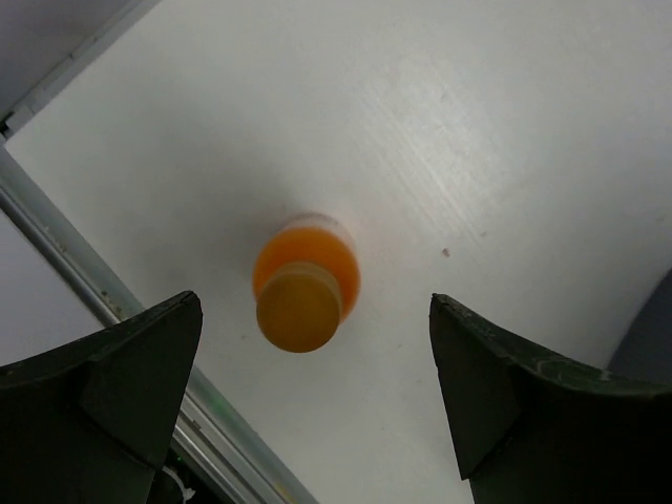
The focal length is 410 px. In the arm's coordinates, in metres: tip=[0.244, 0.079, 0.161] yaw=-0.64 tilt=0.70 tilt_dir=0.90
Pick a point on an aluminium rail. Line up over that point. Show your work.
Aluminium rail: pixel (64, 253)
Going straight down, the gripper lands at: (314, 280)
Error right in the picture ≈ -0.190 m
Error up in the picture ≈ -0.012 m, ignoring height (the point only appears above the landing spot because of the viewpoint)
Picture right, in the arm's axes = (cos(yaw), sin(yaw)) = (cos(-0.64), sin(-0.64)) = (0.802, -0.597)
Picture up, in the arm's axes = (-sin(yaw), cos(yaw)) = (0.597, 0.802)
Move = error right · picture right + error up · picture up = -0.190 · (0.802, -0.597) + (-0.012) · (0.597, 0.802) = (-0.160, 0.104) m
Target = tip + move = (0.244, 0.079) + (-0.160, 0.104) = (0.084, 0.183) m
Length of the move = √((-0.160)² + 0.104²) = 0.191 m
Lined up before the move (within 0.02 m)? 0.191 ≥ 0.02, so no
